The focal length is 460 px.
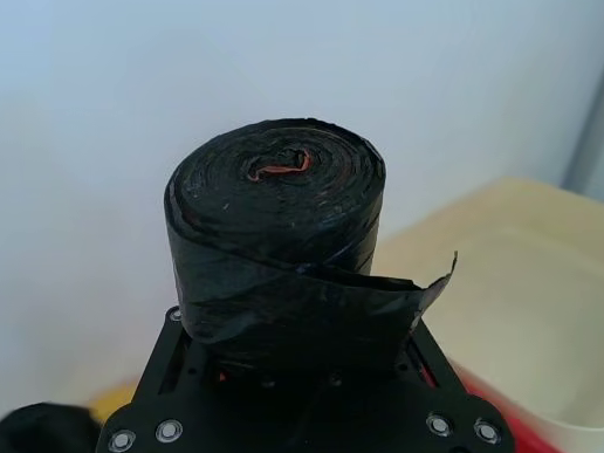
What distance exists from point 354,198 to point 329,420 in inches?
1.94

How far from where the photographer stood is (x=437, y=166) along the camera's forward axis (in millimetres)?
541

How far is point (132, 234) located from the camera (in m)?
0.281

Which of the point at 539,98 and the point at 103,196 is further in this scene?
the point at 539,98

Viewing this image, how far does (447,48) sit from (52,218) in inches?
15.40

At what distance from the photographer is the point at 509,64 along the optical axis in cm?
54.7

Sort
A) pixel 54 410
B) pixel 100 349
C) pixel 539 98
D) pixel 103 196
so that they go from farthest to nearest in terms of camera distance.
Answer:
pixel 539 98, pixel 100 349, pixel 103 196, pixel 54 410

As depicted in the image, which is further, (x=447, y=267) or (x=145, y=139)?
(x=447, y=267)

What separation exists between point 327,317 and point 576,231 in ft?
2.059

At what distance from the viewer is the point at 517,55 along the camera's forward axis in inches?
21.60

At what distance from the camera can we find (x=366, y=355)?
110 mm

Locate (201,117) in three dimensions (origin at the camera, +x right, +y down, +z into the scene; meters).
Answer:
(-0.063, -0.068, 0.287)

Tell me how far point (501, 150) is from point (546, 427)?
16.03 inches

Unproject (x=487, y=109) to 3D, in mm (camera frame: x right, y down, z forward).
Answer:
(220, -139, 561)

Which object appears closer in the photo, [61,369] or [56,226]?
[56,226]

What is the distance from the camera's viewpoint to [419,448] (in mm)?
96

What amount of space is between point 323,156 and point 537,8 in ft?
1.796

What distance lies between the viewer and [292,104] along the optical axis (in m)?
0.342

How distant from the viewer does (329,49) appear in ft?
1.148

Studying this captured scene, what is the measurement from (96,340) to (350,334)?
0.239m

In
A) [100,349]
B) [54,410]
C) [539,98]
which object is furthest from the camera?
[539,98]

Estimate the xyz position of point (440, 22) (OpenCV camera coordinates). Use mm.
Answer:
(127, -188, 432)

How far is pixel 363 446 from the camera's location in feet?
0.314
